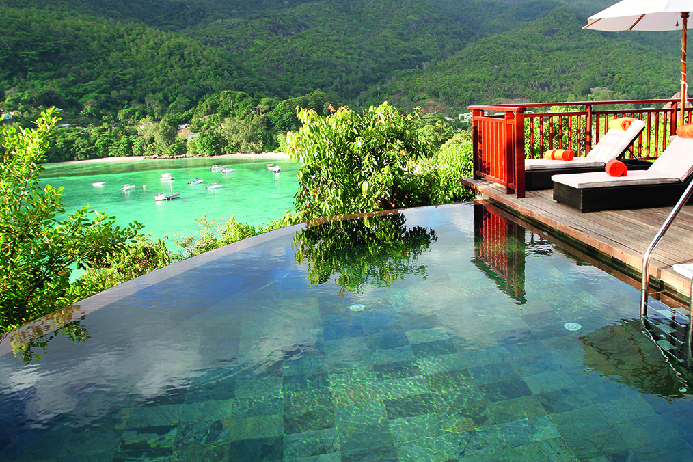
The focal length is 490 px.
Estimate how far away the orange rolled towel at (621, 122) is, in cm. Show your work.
Opposite edges: (608, 127), (638, 119)
Actual size ≈ 37.8 cm
Size in pixels = √((638 - 608)² + (127 - 119)²) = 31 px
Depth = focal length · actual size / size in pixels = 490 · 37.8 / 31 = 597.5 cm
